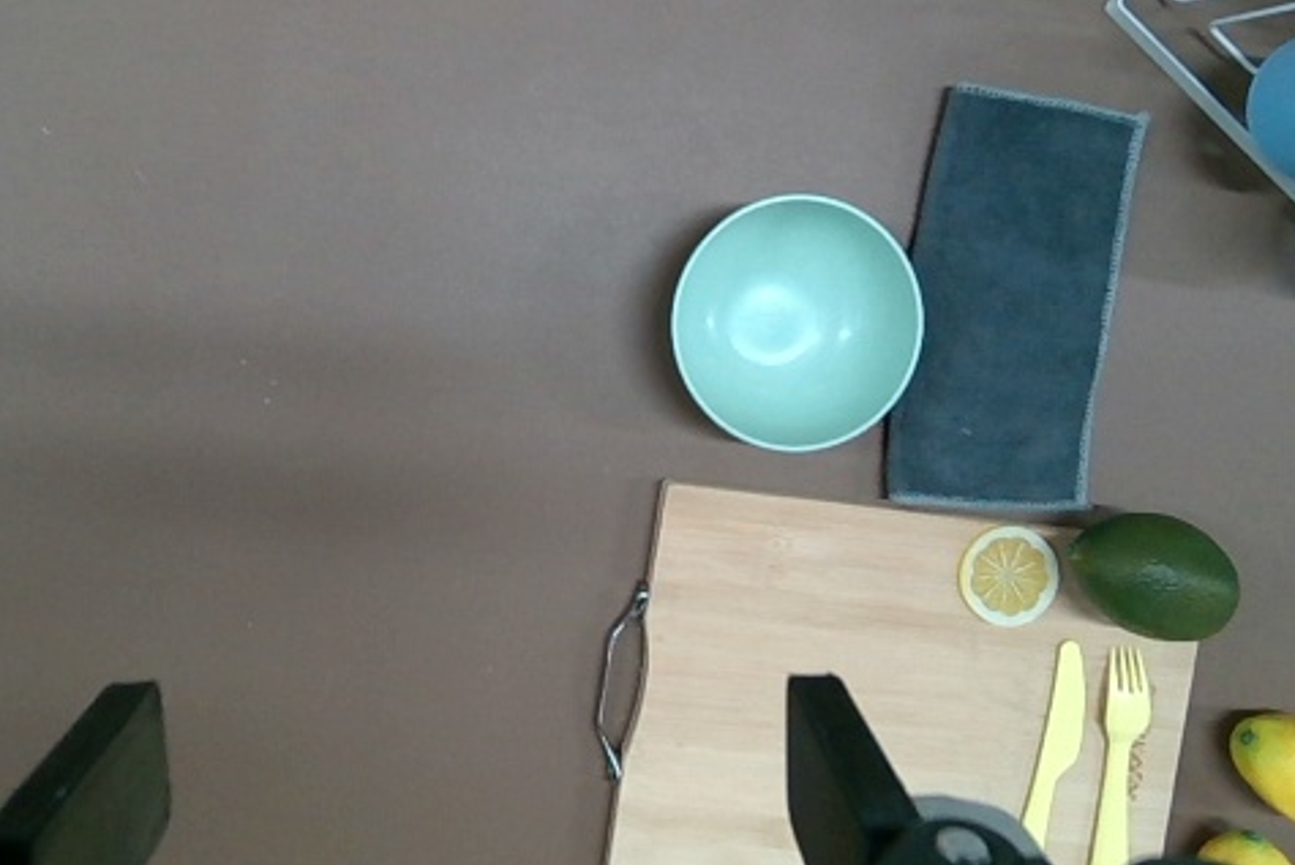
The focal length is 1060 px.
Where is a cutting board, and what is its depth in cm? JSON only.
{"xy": [775, 590], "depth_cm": 59.4}
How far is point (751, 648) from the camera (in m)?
0.594
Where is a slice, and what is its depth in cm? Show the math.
Location: (1012, 563)
Opposite edges: (973, 611), (1045, 540)
Apparent size = sqrt((1045 - 973)**2 + (611 - 540)**2) = 101 px
Physical size ~ 5.8 cm
Depth = focal length * physical size / apparent size = 1060 * 5.8 / 101 = 60.9 cm
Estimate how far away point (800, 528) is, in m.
0.594
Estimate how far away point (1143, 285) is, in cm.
61.2
